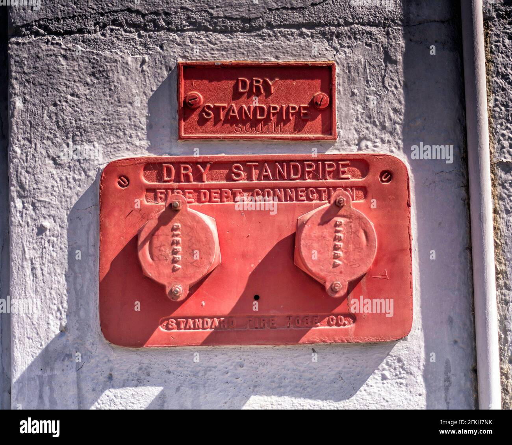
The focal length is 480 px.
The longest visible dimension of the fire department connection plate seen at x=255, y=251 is 39 cm.
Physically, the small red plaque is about 21 cm in length.
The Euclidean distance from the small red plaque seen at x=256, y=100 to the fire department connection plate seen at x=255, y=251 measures 20 cm.
